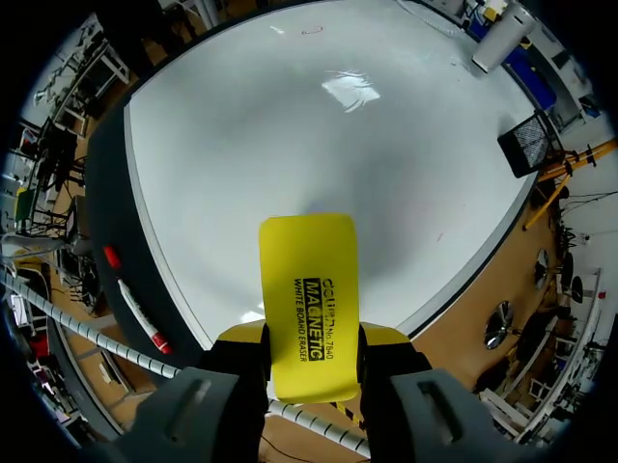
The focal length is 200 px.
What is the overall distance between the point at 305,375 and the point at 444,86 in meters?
0.382

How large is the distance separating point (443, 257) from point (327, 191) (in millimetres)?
139

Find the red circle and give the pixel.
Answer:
[311,30]

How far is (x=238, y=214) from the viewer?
0.615 ft

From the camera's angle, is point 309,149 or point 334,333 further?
point 309,149

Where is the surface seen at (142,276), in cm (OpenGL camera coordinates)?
(-22.0, -5.2, -18.8)

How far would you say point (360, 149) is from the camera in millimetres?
191

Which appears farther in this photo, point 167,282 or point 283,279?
point 167,282

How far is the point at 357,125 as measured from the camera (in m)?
0.193

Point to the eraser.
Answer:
[309,289]

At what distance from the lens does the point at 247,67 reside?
0.204 m

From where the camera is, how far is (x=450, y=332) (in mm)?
196

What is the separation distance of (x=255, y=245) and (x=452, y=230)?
20.5 centimetres

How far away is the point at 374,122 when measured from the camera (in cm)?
19.3

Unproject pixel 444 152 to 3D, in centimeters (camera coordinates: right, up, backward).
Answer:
(15.5, 9.9, -19.0)

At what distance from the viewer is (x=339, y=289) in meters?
0.091

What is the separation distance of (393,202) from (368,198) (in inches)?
1.02

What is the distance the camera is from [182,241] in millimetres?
186
